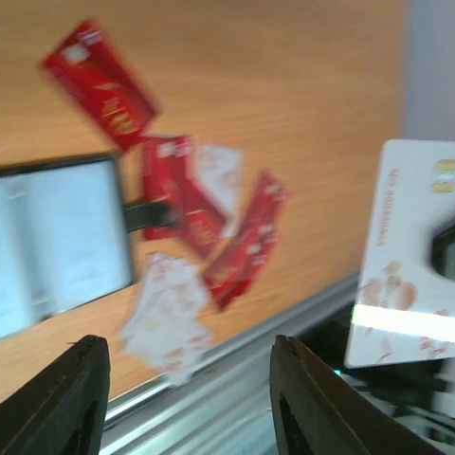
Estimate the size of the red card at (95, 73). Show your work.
Actual span ≈ 8.2 cm
Edges: (64, 40), (146, 126)
Span in pixels = sqrt((146 - 64)^2 + (126 - 40)^2) = 119 px
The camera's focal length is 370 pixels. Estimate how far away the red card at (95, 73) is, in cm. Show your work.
Distance = focal length * actual span / span in pixels = 370 * 8.2 / 119 = 25.5 cm
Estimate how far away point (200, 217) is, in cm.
34.4
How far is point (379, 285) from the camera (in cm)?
13.5
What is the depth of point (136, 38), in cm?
28.1
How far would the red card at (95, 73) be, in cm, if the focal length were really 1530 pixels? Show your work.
Distance = focal length * actual span / span in pixels = 1530 * 8.2 / 119 = 105.4 cm
